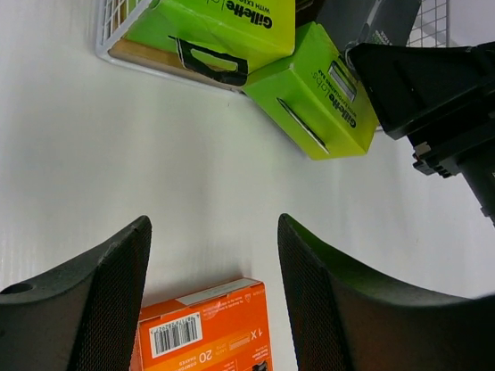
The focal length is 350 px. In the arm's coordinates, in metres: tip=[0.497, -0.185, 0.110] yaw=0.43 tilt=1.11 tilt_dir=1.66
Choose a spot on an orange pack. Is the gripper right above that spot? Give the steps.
Orange pack: pixel (202, 342)
Going straight down, the gripper lands at: (130, 222)
Offset right in the picture ≈ 0.042 m
Offset up in the picture ≈ -0.076 m
Picture right, in the arm's axes = (cos(yaw), sin(yaw)) = (cos(0.43), sin(0.43)) = (0.909, 0.417)
Picture up, in the arm's axes = (-sin(yaw), cos(yaw)) = (-0.417, 0.909)
Move = offset right * picture right + offset up * picture up = 0.042 * (0.909, 0.417) + (-0.076) * (-0.417, 0.909) = (0.070, -0.052) m
New position = tip + move = (0.497, -0.185) + (0.070, -0.052) = (0.567, -0.237) m
Length of the move = sqrt(0.070^2 + (-0.052)^2) = 0.087 m
Lined up (within 0.02 m)? 0.087 >= 0.02, so no
